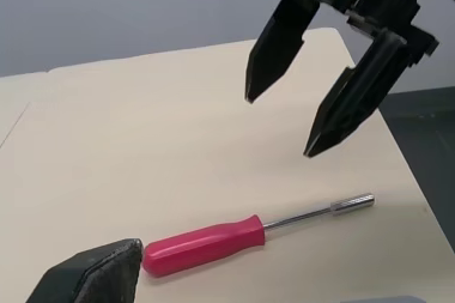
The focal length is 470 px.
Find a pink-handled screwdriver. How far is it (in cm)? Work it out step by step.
Location: (182, 252)
Edges: (254, 215), (262, 244)
Size in the image = sqrt((262 - 254)^2 + (244 - 215)^2) = 30 px
Actual size: about 2.1 cm
Depth = focal length * actual size / size in the image = 470 * 2.1 / 30 = 32.9 cm
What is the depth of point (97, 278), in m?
0.08
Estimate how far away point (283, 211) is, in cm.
35.6
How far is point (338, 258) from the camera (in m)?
0.32
